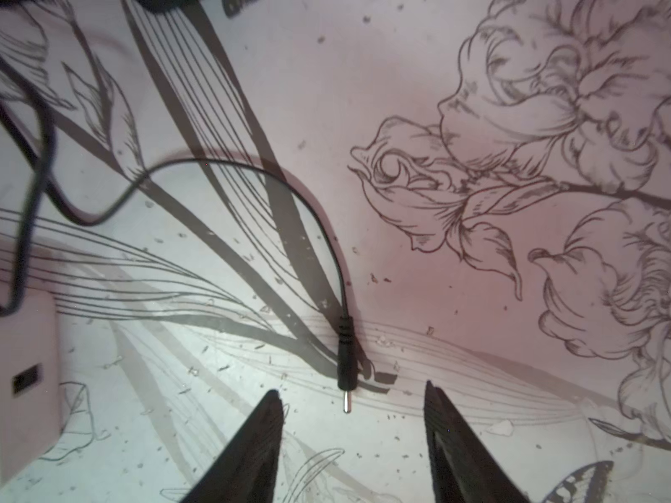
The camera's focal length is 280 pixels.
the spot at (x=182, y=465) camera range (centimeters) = 13.2
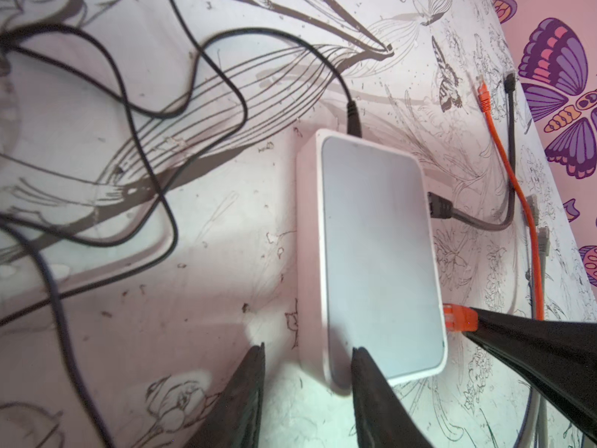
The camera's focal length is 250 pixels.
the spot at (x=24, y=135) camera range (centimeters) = 7.7
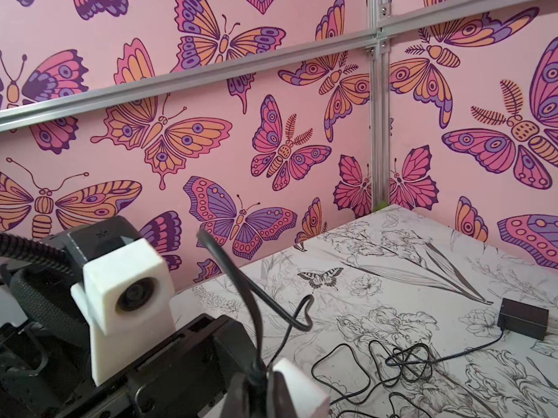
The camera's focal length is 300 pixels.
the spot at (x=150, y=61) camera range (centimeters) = 55.0
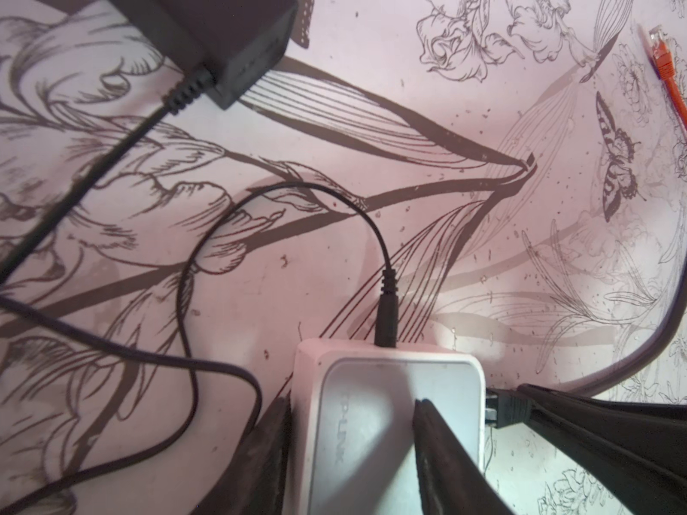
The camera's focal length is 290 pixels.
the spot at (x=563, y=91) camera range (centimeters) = 19.0
